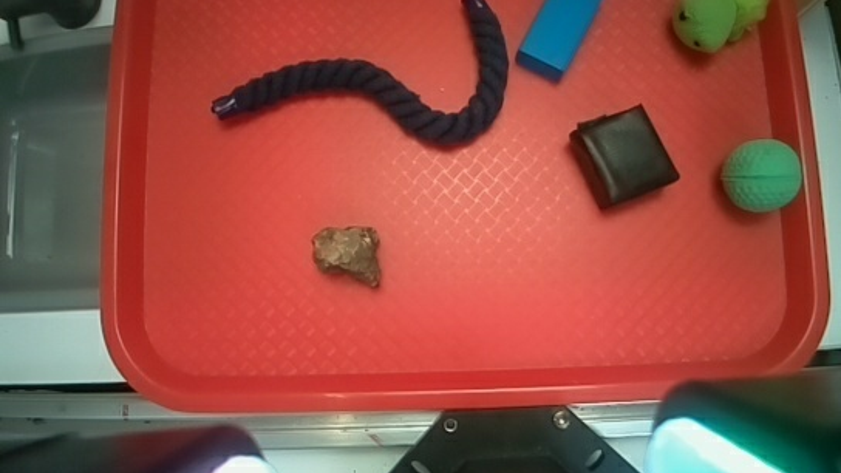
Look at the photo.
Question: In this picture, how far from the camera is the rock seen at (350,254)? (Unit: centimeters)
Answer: approx. 26.7 cm

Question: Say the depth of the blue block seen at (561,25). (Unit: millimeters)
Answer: approx. 286 mm

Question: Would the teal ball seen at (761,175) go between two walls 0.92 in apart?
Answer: no

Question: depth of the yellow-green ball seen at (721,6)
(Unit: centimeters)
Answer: approx. 26.8 cm

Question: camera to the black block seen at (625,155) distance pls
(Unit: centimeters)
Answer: approx. 26.9 cm

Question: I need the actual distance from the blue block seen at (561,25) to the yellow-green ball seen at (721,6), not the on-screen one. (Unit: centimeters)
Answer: approx. 8.7 cm

